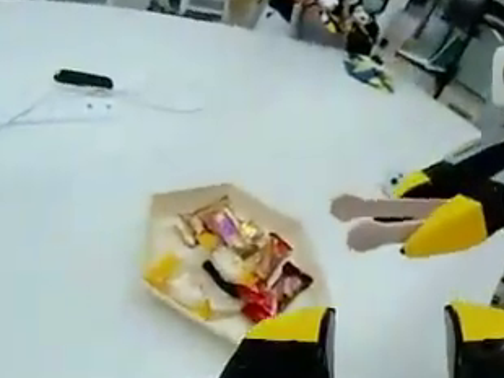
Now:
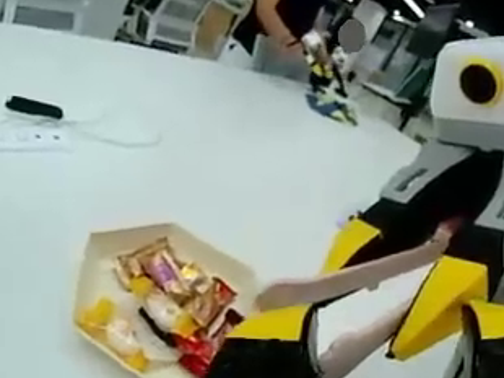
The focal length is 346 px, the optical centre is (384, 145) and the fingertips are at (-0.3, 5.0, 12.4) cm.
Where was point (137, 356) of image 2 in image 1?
[203, 307]
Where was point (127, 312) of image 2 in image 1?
[191, 266]
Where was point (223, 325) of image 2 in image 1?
[281, 276]
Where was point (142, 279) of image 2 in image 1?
[206, 234]
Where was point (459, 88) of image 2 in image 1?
[503, 81]
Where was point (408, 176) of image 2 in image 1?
[466, 147]
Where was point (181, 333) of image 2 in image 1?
[244, 283]
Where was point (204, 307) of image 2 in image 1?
[263, 260]
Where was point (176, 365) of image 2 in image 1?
[239, 315]
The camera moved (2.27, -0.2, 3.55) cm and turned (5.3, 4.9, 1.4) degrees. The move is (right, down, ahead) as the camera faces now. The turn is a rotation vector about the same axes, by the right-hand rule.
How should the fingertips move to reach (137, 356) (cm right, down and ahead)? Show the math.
Match in image 1: (203, 307)
Lens distortion: too large to triangulate
Depth ≈ 18.5 cm
Right of the camera ≈ -19.9 cm
Down from the camera ≈ 16.9 cm
From the fingertips = (right, down, depth) − fingertips = (-19.9, 16.9, 18.5) − (-0.3, 5.0, 12.4) = (-19.6, 11.9, 6.1) cm
Between the fingers? no
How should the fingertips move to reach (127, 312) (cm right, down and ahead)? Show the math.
Match in image 1: (191, 266)
Lens distortion: too large to triangulate
Depth ≈ 21.9 cm
Right of the camera ≈ -23.0 cm
Down from the camera ≈ 14.9 cm
From the fingertips = (right, down, depth) − fingertips = (-23.0, 14.9, 21.9) − (-0.3, 5.0, 12.4) = (-22.7, 9.9, 9.5) cm
Between the fingers? no
